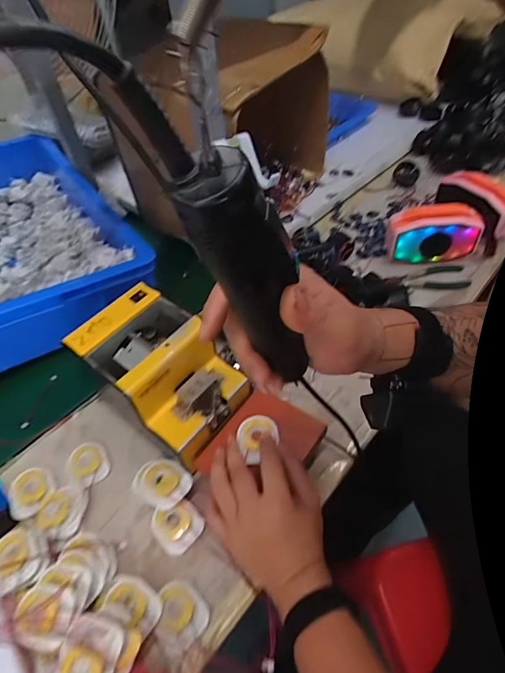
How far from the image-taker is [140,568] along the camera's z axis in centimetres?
43.2

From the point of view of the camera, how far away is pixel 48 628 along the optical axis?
37.3 centimetres

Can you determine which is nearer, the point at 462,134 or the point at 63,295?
the point at 63,295

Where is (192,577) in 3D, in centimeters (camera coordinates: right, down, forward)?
(-6.4, 25.6, 41.6)

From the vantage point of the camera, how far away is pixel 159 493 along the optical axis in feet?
1.497

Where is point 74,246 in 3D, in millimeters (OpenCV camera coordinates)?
(-334, -169, 734)

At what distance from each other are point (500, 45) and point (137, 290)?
4.114 ft

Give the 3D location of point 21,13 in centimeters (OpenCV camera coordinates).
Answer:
(-38.8, -54.4, 65.9)

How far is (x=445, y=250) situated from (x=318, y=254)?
0.760 feet

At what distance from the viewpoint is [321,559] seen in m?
0.380

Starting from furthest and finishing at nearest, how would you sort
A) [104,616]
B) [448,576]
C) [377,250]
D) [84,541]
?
[377,250], [448,576], [84,541], [104,616]

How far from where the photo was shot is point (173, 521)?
0.450m

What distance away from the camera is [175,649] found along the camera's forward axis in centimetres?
36.9

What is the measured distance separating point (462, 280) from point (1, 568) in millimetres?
736

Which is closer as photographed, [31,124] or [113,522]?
[113,522]

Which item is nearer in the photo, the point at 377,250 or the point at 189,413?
the point at 189,413

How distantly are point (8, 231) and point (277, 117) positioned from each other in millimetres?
607

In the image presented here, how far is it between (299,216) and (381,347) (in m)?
0.530

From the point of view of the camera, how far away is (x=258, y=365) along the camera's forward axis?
27.0 cm

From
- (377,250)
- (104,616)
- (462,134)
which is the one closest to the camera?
(104,616)

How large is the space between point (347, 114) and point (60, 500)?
3.275 feet

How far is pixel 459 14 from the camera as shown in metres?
0.974

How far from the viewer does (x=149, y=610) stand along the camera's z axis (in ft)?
1.288
